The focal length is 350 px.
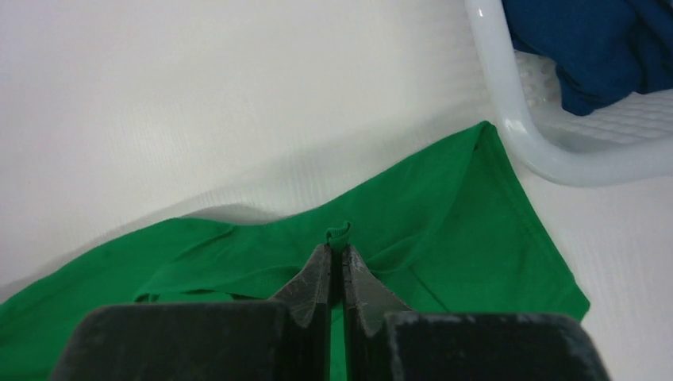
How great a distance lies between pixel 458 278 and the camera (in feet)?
0.756

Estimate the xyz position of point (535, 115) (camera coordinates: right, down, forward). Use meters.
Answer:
(0.130, -0.054, 0.232)

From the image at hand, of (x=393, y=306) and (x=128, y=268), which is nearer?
(x=393, y=306)

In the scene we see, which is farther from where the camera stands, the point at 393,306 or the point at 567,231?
the point at 567,231

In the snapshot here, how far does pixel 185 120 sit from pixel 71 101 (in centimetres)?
10.6

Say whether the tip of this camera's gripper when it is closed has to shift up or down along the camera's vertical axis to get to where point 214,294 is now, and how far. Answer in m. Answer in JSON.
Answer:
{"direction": "down", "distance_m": 0.047}

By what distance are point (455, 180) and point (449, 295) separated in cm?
7.7

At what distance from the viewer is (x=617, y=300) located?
0.784 ft

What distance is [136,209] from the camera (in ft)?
0.944

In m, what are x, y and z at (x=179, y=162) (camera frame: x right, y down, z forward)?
(-0.133, -0.027, 0.279)

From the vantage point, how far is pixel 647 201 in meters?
0.232

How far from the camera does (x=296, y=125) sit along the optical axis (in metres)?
0.262

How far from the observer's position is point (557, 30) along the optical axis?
20.1 centimetres

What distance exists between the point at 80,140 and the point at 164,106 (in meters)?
0.084

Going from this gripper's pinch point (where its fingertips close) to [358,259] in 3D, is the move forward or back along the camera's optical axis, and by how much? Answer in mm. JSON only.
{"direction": "back", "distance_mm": 26}

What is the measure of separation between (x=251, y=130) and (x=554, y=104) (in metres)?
0.216

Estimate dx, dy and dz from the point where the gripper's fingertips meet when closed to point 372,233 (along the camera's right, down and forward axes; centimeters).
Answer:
(2.2, 0.0, 8.8)

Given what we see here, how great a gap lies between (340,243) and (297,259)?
117 millimetres

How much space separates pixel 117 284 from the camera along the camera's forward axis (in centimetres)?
27.6

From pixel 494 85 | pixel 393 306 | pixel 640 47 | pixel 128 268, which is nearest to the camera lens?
pixel 393 306

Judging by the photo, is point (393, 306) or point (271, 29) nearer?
point (393, 306)

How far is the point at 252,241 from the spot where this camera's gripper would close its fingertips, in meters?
0.128

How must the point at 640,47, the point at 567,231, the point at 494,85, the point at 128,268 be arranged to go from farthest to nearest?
the point at 128,268
the point at 567,231
the point at 640,47
the point at 494,85

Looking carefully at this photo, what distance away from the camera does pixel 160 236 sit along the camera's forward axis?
267 mm

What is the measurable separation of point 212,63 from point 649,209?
0.333 m

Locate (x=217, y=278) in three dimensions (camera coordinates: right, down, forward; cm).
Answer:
(-9.2, 6.1, 25.3)

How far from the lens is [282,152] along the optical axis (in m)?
0.265
